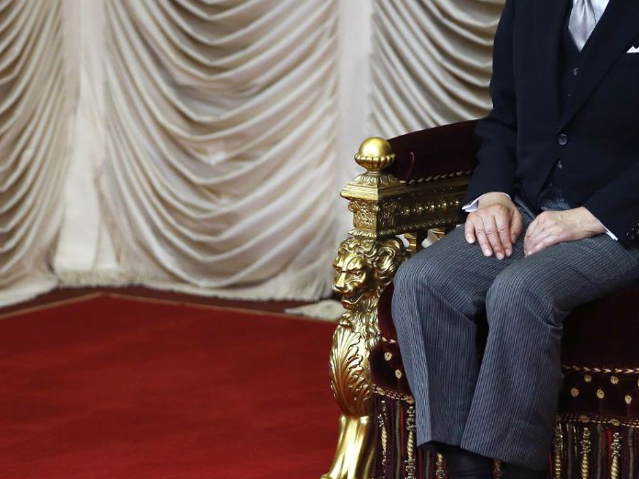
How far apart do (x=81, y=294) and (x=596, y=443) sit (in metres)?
5.51

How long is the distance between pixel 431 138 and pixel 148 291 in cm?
475

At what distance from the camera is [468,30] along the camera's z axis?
11.5 meters

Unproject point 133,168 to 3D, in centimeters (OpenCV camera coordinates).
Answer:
(-65, -25, 1276)

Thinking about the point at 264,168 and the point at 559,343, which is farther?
the point at 264,168

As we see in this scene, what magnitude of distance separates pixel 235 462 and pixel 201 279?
4.15m

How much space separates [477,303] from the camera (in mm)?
7239

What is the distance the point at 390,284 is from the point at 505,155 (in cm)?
42

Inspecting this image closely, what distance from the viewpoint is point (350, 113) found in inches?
474

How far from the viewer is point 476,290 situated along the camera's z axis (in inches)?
286

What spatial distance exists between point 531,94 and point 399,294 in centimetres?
66

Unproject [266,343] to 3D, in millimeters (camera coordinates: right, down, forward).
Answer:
(-159, 314, 10992)

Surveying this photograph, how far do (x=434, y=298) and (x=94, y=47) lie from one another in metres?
5.87

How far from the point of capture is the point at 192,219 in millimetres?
12597

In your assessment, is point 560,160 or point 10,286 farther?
point 10,286

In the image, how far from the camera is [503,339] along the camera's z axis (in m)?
6.96

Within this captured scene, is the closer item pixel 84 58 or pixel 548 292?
pixel 548 292

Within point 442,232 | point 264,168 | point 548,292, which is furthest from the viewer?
point 264,168

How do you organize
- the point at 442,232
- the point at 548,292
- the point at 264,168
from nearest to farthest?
the point at 548,292
the point at 442,232
the point at 264,168

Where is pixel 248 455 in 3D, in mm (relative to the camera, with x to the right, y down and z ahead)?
(-166, 506, 8540)

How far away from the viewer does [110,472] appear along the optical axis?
27.3 ft

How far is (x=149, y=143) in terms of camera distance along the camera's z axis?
12730 mm

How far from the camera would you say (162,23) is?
12.6m
